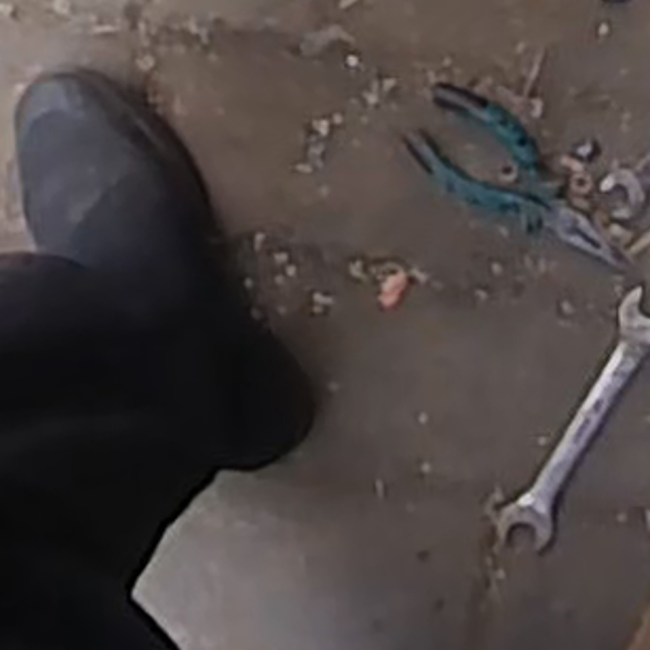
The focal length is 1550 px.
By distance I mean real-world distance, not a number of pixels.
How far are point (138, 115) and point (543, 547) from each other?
36.3 cm

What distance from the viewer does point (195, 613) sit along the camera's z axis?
102.7 centimetres

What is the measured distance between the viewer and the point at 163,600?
3.379ft

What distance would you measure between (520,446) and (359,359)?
0.369ft

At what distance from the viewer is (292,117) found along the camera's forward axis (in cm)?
94.6

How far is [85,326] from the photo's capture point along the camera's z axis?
2.534 ft

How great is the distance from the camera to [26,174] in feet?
3.069

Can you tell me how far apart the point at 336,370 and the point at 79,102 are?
22.5 centimetres

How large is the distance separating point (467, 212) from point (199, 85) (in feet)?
0.596

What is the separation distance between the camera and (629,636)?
951mm

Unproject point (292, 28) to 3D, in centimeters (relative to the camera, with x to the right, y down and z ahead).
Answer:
(-2.0, -17.9, 93.2)

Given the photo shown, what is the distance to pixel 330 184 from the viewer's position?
3.113 ft

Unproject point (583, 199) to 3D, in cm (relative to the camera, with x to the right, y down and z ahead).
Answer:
(15.5, -7.5, 91.9)

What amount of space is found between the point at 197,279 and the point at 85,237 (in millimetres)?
77

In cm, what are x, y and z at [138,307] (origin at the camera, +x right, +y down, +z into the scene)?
(-9.7, -1.0, 83.4)

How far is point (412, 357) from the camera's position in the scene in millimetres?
960

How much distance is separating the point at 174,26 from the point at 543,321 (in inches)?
11.33

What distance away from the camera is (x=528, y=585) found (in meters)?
0.974
